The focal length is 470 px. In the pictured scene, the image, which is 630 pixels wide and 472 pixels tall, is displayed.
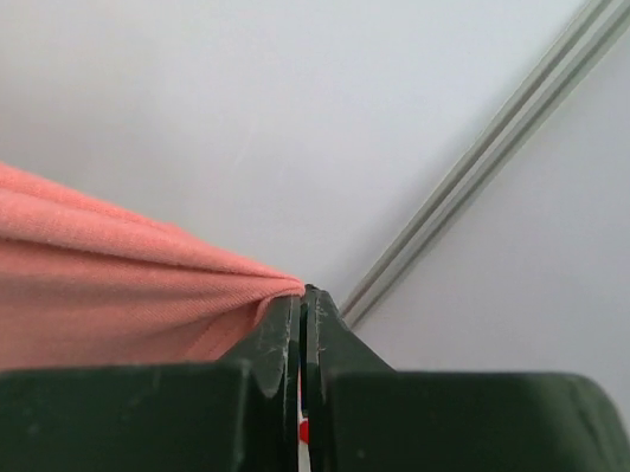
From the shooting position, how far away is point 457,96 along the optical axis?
0.445 metres

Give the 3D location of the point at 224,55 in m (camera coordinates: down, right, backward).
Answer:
(-0.142, -0.071, -0.366)

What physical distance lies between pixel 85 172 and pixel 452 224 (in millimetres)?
394

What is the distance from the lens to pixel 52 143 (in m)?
0.383

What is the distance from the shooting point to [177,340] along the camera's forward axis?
0.149m

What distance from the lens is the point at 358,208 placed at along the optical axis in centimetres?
52.3

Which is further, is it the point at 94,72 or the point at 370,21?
the point at 370,21

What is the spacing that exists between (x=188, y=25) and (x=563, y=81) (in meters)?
0.344

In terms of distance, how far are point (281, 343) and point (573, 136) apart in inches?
18.05

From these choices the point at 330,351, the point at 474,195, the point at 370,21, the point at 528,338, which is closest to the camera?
the point at 330,351

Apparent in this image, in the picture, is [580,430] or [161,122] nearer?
[580,430]

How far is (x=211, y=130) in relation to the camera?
410 mm

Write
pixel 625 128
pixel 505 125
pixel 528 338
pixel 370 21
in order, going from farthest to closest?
1. pixel 505 125
2. pixel 528 338
3. pixel 625 128
4. pixel 370 21

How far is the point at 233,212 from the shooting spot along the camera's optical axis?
0.483 m

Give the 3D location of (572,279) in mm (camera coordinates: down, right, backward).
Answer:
(41, 240, -427)

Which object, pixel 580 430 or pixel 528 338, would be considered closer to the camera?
pixel 580 430

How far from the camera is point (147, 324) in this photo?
0.144 m

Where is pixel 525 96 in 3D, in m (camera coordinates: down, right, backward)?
(-0.140, 0.210, -0.463)

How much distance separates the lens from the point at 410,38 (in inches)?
15.47

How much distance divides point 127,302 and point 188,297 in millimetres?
19

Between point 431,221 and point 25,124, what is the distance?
0.420 meters

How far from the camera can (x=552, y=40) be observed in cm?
42.8

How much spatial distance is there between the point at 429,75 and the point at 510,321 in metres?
0.259
